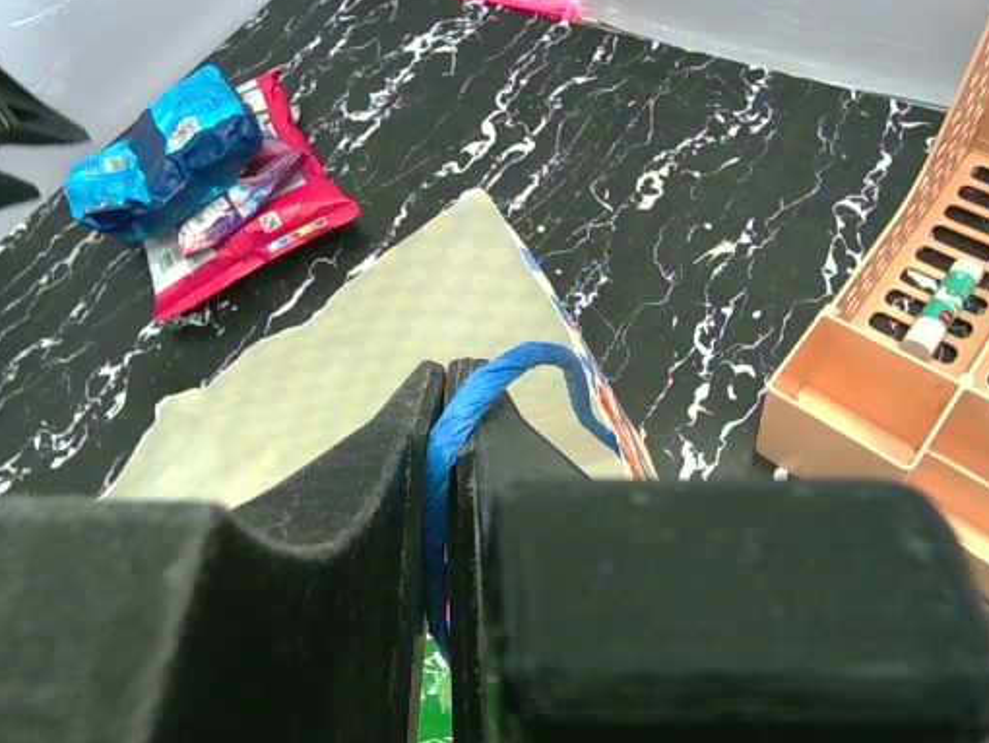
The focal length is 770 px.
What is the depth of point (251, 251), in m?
0.652
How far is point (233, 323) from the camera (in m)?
0.646
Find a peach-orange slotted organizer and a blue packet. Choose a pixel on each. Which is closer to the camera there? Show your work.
Peach-orange slotted organizer: at (957, 425), depth ≈ 42.0 cm
Blue packet: at (189, 148), depth ≈ 61.5 cm
Comparison: 42.0 < 61.5
Closer: peach-orange slotted organizer
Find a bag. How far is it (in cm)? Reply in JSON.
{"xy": [309, 206], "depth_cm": 65.6}
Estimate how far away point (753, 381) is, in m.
0.526
